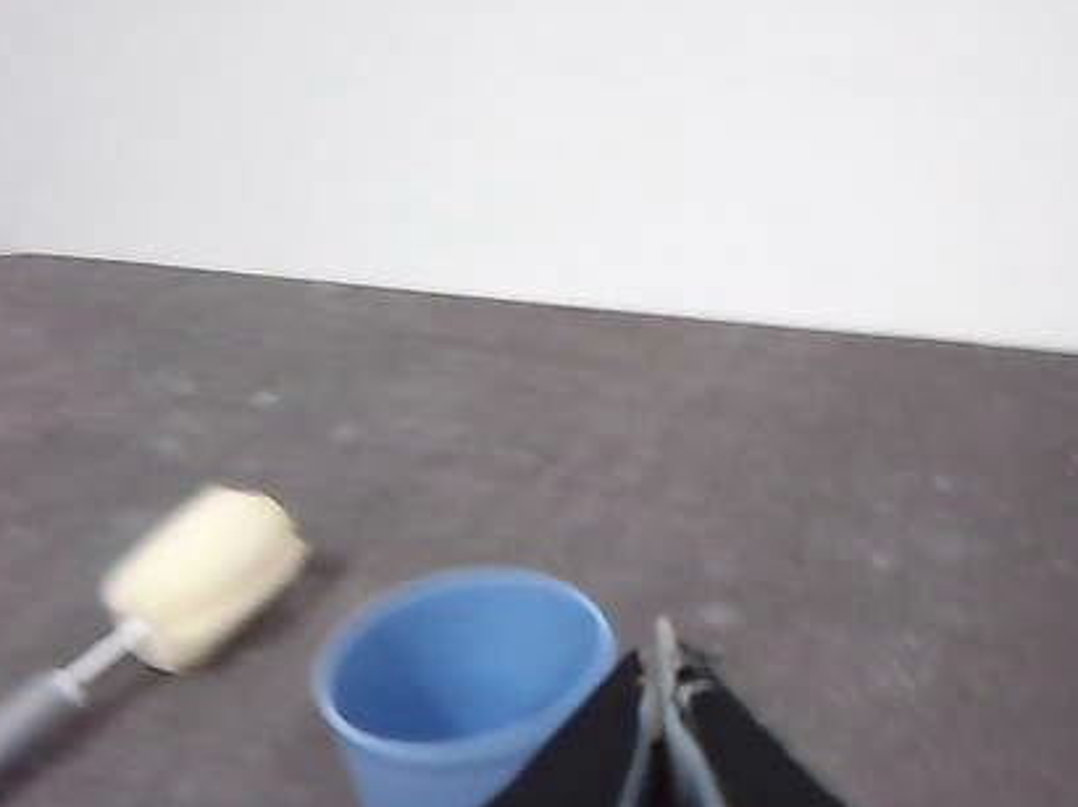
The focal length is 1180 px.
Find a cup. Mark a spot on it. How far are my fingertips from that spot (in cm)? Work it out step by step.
Where the fingertips would meet: pixel (661, 679), depth: about 13.4 cm
Cup: pixel (456, 708), depth: about 36.1 cm
Forward = object depth - fingertip depth = 36.1 - 13.4 = 22.7 cm
Right of the fingertips: about -6.3 cm
Down from the fingertips: about 5.3 cm
Distance = sqrt(forward^2 + right^2 + down^2) = sqrt(22.7^2 + (-6.3)^2 + 5.3^2) = 24.1 cm
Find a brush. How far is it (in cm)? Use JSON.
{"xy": [117, 647], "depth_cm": 48.2}
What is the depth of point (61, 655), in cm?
51.5
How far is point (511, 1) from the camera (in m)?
0.748
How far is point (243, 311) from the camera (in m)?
0.871
